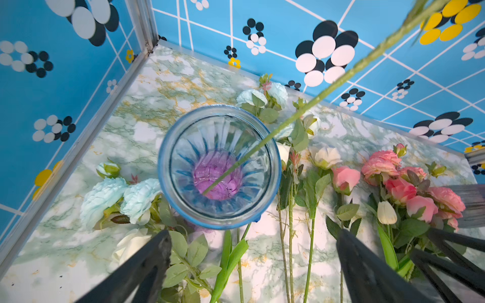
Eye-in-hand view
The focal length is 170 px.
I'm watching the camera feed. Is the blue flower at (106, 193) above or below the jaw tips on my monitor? Above.
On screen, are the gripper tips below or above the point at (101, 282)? Above.
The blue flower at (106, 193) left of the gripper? Yes.
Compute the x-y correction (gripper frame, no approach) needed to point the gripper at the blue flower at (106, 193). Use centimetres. left 20.7 and down 8.3
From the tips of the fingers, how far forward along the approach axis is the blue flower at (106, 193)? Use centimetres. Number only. 12.4
